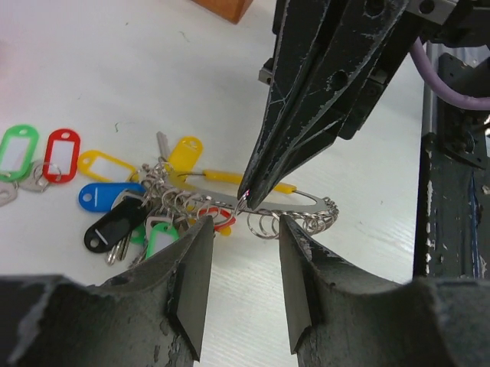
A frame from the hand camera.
**Question:** From the camera's viewpoint, on which side of the blue tag at 97,196 is the green tag at 19,141 located: right or left?
A) right B) left
**Answer:** B) left

**Question:** With zero at the image's left edge, would a horizontal ruler reading at the green tag at 19,141 exceed one at the yellow tag at 99,166?
A) no B) yes
**Answer:** A) no

